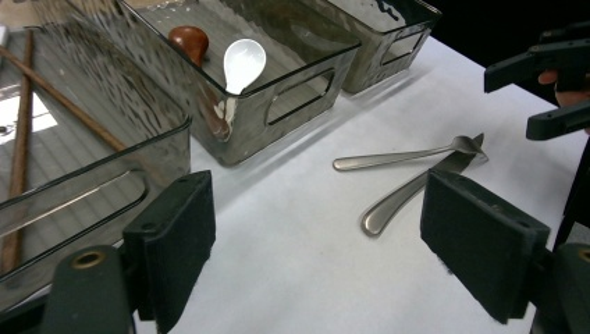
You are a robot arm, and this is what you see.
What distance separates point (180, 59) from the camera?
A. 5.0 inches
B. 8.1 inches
B
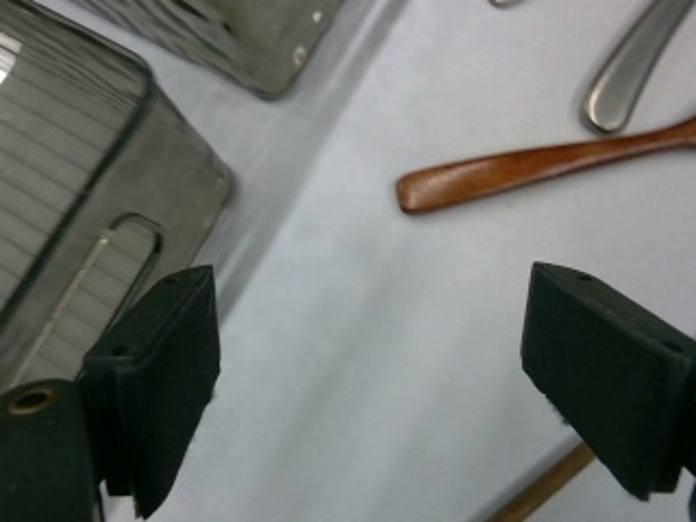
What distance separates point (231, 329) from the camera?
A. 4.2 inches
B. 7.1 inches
B
